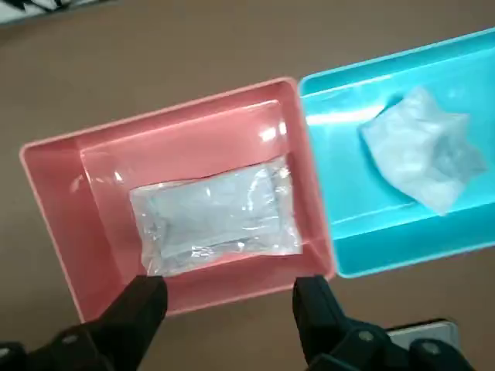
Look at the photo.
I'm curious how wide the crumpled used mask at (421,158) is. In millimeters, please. I'd estimate 148 mm.
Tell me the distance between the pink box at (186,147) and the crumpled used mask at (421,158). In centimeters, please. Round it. Best guess: 34 cm.
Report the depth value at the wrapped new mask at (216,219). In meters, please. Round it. 0.42 m.
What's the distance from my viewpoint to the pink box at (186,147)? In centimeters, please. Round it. 43 cm from the camera.
